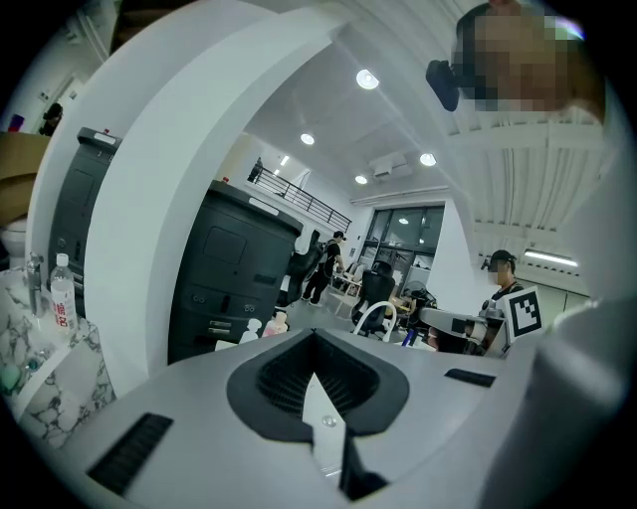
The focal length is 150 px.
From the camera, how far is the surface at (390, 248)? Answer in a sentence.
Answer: It's 562 centimetres away.
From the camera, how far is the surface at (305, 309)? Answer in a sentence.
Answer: It's 247 centimetres away.
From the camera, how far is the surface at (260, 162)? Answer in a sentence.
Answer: It's 512 centimetres away.
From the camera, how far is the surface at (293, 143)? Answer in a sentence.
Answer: It's 516 centimetres away.
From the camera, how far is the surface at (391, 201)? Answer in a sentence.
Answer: It's 575 centimetres away.
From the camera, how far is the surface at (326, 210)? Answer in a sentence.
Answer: It's 680 centimetres away.
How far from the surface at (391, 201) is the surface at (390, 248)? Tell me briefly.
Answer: Around 201 centimetres, point to point.
